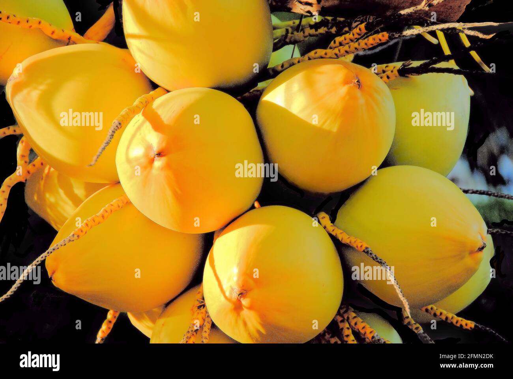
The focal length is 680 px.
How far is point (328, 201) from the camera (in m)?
0.966
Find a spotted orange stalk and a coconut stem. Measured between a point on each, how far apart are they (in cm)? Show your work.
Spotted orange stalk: pixel (332, 52), depth ≈ 93.6 cm
Coconut stem: pixel (127, 119), depth ≈ 85.6 cm
Offset in the image plane ≈ 28.3 cm
Depth offset = 93.6 − 85.6 = 8.0 cm
Total distance = √(offset in the image plane² + depth offset²) = √(28.3² + 8.0²) = 29.4 cm
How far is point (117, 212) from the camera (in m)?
0.918
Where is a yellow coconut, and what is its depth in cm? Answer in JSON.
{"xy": [123, 258], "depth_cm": 89.6}
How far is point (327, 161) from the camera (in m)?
0.863
